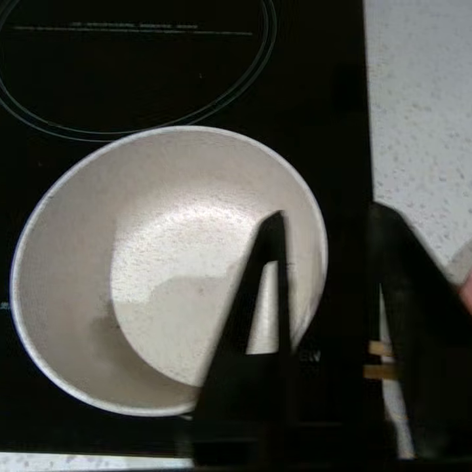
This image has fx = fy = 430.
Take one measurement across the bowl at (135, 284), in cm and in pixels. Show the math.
True size ≈ 12.1 cm
Edges: (26, 352), (304, 181)
Size in pixels = √((304 - 26)² + (352 - 181)²) = 326 px
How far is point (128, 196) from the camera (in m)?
0.204
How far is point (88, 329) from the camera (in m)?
0.185
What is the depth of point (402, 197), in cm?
23.7
